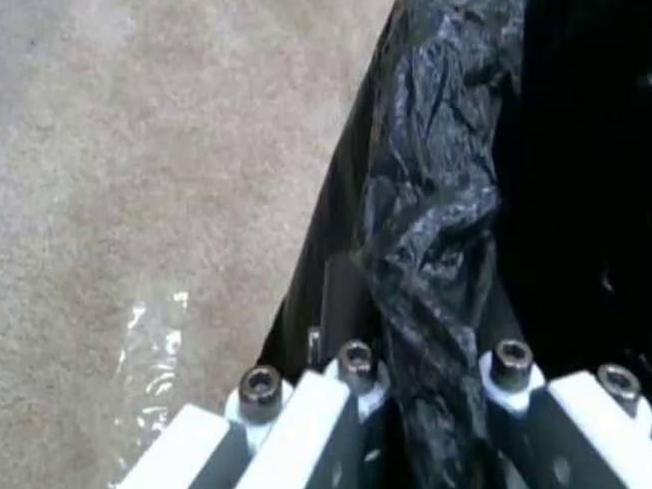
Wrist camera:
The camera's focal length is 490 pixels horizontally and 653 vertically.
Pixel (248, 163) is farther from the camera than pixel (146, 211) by 2.9 inches.
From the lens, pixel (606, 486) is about 2.7 inches away.
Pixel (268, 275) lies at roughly 18.8 inches from the camera.
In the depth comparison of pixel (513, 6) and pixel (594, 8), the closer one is pixel (513, 6).
